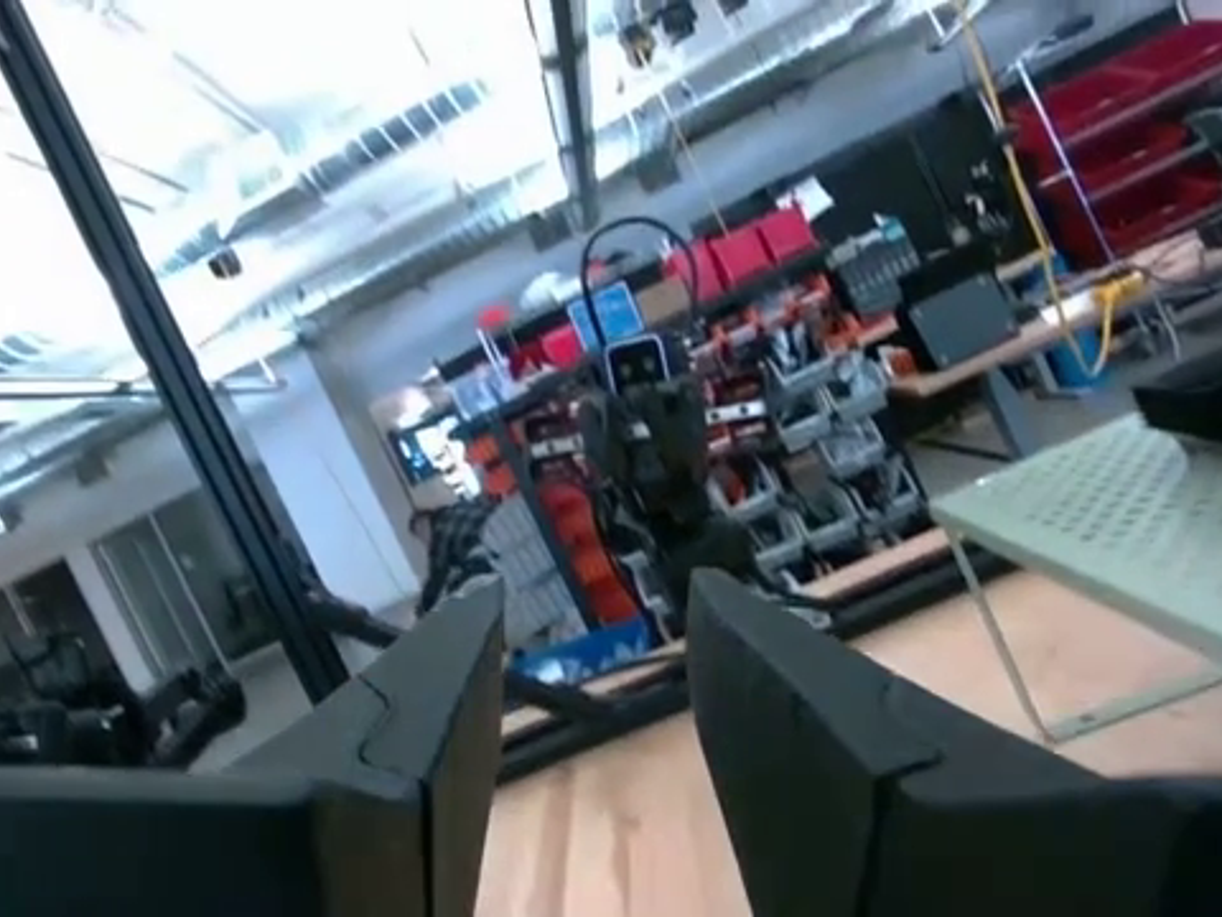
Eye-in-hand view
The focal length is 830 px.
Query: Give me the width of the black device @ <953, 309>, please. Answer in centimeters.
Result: Maybe 26.2cm.
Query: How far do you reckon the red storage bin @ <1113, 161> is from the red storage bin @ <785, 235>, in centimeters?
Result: Somewhere around 266.9cm.
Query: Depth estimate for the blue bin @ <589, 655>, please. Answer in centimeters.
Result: Close to 251.2cm.
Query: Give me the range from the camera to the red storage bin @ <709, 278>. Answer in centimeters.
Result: Close to 218.4cm.
